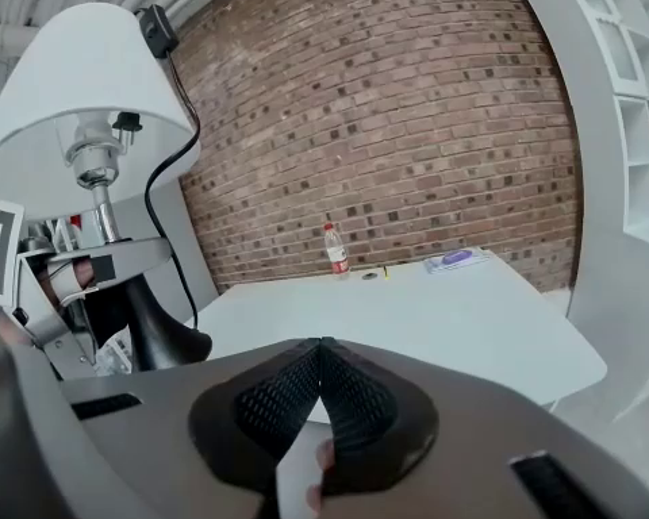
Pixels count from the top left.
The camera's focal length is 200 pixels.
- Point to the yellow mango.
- yellow mango not visible
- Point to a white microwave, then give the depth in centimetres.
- not in the image
